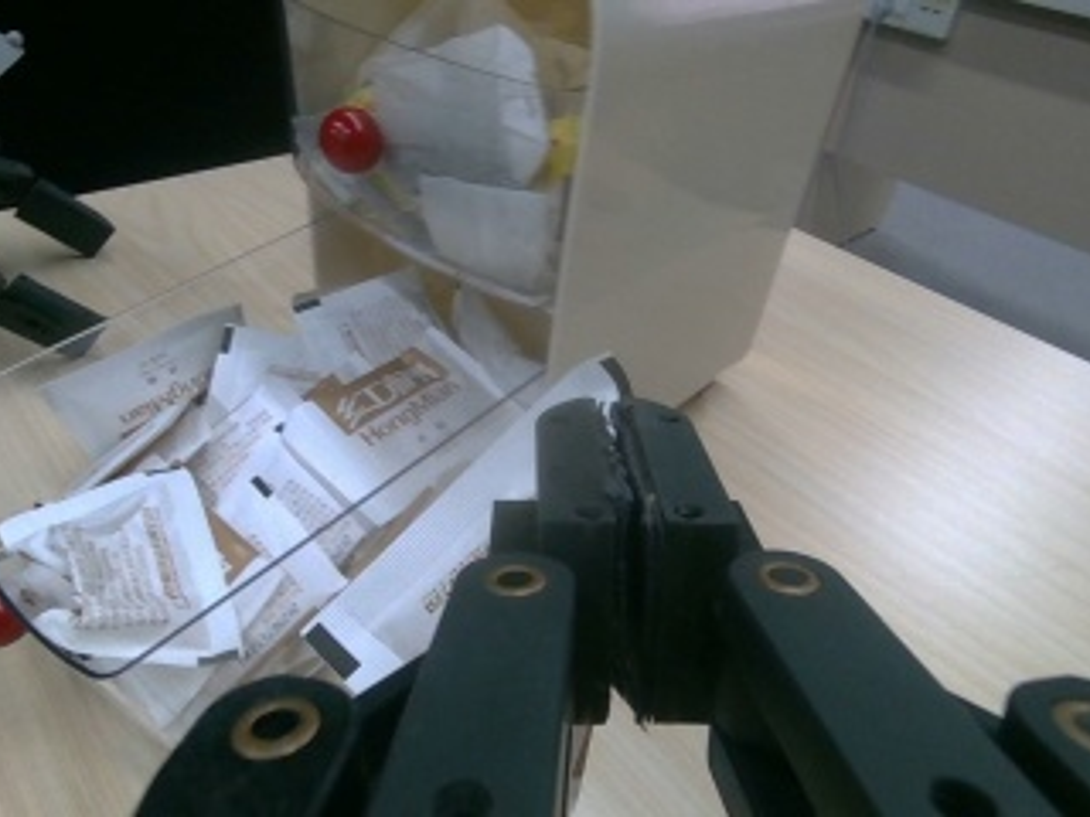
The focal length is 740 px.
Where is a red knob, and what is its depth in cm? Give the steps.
Pixel: (349, 134)
Edge pixels: (352, 107), (352, 171)
Size in the image = 171 − 107 = 64 px
True size ≈ 1.7 cm
Depth = focal length × true size / size in the image = 740 × 1.7 / 64 = 19.7 cm
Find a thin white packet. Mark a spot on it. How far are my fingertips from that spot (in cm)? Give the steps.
Where the fingertips would meet: pixel (595, 451), depth ≈ 11.2 cm
Thin white packet: pixel (103, 399), depth ≈ 24.6 cm
Ahead = object depth − fingertip depth = 24.6 − 11.2 = 13.4 cm
Right of the fingertips ≈ -15.4 cm
Down from the fingertips ≈ -0.9 cm
Distance = √(ahead² + right² + down²) = √(13.4² + (-15.4)² + (-0.9)²) = 20.4 cm
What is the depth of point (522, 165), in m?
0.18
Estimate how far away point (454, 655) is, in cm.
6.0
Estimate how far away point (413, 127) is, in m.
0.20
